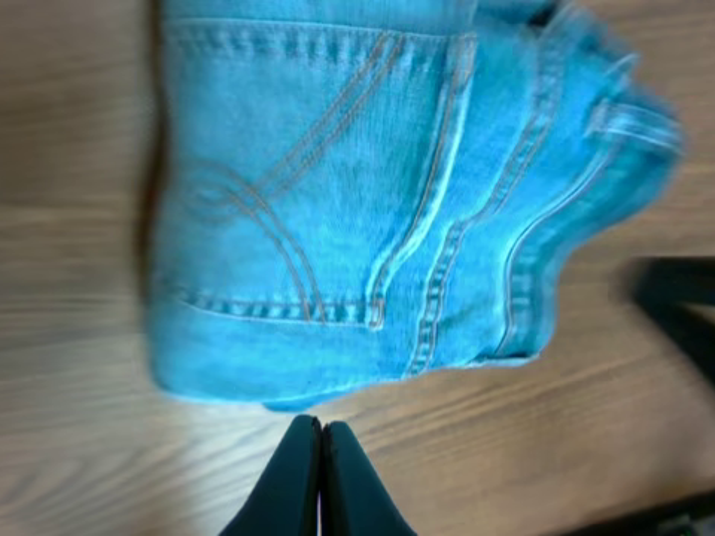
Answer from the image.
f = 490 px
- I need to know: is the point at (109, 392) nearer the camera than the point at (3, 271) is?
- No
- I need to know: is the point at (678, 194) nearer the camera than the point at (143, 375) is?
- No
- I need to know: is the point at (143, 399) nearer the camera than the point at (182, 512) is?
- Yes
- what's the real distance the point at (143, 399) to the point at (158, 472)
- 0.059 m
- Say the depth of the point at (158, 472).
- 0.306 m
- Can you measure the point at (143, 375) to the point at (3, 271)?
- 0.093 m
